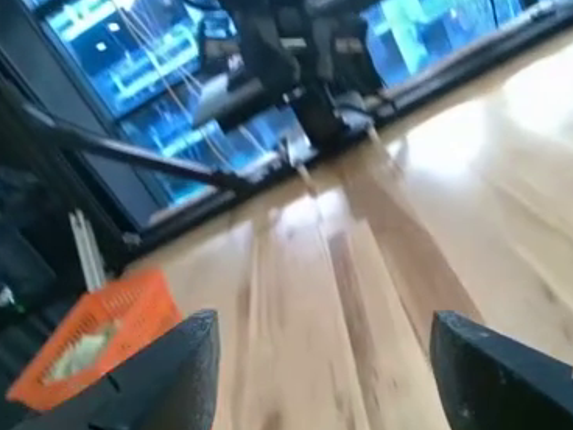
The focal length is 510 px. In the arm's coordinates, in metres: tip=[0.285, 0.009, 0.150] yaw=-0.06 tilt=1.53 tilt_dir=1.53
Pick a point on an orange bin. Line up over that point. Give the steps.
Orange bin: pixel (136, 306)
Spot straight below the gripper: below the image
Error right in the image ≈ -0.224 m
Error up in the image ≈ 0.334 m
Image right, in the arm's axes = (cos(yaw), sin(yaw)) = (cos(-0.06), sin(-0.06)) = (0.998, -0.060)
Image up, in the arm's axes = (-sin(yaw), cos(yaw)) = (0.060, 0.998)
Move = error right × image right + error up × image up = -0.224 × (0.998, -0.060) + 0.334 × (0.060, 0.998) = (-0.204, 0.347) m
Goal = tip + move = (0.285, 0.009) + (-0.204, 0.347) = (0.081, 0.356) m
Length of the move = √((-0.204)² + 0.347²) = 0.403 m
Lined up already (within 0.02 m)? 0.403 ≥ 0.02, so no
